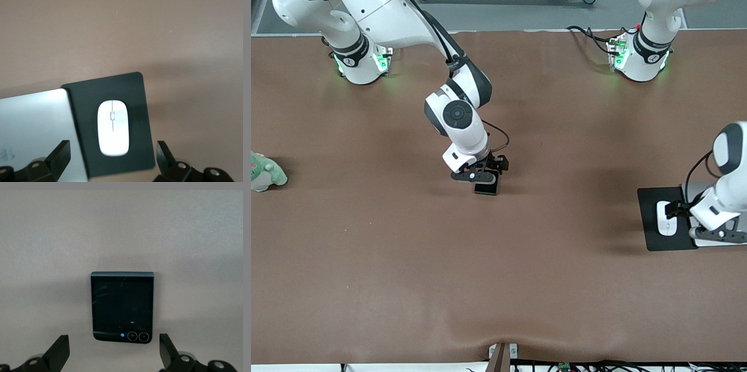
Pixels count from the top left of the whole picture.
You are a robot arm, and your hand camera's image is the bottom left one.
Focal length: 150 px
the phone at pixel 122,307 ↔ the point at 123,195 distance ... 12.6 cm
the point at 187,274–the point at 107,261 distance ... 9.3 cm
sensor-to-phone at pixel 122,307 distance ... 17.3 cm
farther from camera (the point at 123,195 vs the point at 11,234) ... The point at 11,234
